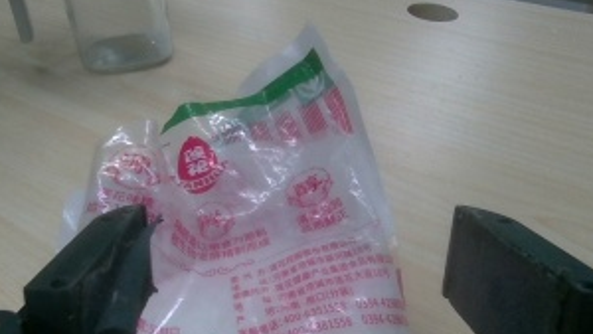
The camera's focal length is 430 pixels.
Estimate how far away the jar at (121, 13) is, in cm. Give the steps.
Real size ≈ 6.7 cm
Endpoints: (70, 20), (165, 8)
Size in the image = √((165 - 70)² + (20 - 8)²) = 96 px
Distance = focal length × real size / size in the image = 430 × 6.7 / 96 = 30.0 cm
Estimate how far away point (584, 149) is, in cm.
27.4
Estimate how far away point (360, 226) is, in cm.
15.5
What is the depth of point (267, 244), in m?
0.164
